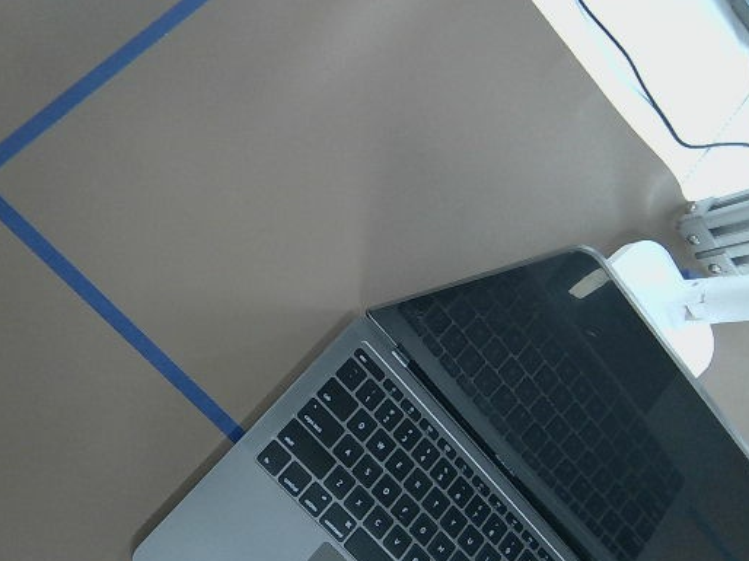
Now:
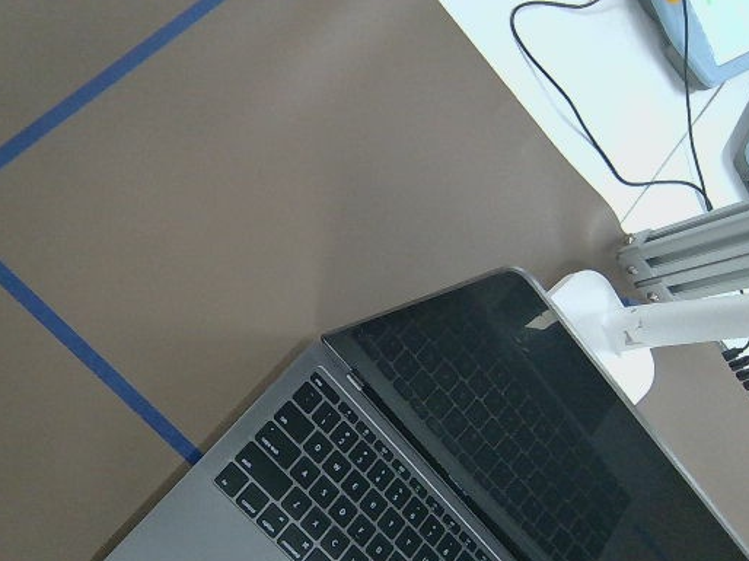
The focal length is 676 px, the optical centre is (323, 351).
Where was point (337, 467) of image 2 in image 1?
[381, 445]
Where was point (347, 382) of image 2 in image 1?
[392, 358]
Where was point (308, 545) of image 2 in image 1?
[351, 525]
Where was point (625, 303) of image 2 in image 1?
[686, 276]
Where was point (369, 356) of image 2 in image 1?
[415, 331]
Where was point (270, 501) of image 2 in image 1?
[312, 480]
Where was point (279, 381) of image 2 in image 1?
[322, 356]
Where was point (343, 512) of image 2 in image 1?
[386, 491]
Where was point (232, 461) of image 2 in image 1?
[274, 438]
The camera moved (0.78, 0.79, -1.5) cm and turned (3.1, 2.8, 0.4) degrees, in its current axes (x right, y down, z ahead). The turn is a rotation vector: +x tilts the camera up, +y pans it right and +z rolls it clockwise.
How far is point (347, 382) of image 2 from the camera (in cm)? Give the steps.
Same point in image 1: (392, 358)
Lens distortion: small
Without the rotation = (392, 358) rotated by (-3.1, -2.8, -0.4) degrees = (359, 394)
Parallax in x = 359 - 347 = 12 px
Pixels from centre = 359 - 323 = 36 px
Depth = (focal length × move right - pixels from centre × move ahead) / parallax = (676 × 0.78 - 36 × (-1.5)) / 12 = (527.28 - (-54)) / 12 = 581.28 / 12 = 48.4 cm
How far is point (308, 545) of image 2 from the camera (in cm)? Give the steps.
Same point in image 1: (351, 525)
Lens distortion: small
Without the rotation = (351, 525) rotated by (-3.1, -2.8, -0.4) degrees = (319, 564)
Parallax in y = 564 - 545 = 19 px
Pixels from centre = 564 - 351 = 213 px
Depth = (focal length × move down - pixels from centre × move ahead) / parallax = (676 × 0.79 - 213 × (-1.5)) / 19 = (534.04 - (-319.5)) / 19 = 853.54 / 19 = 44.9 cm
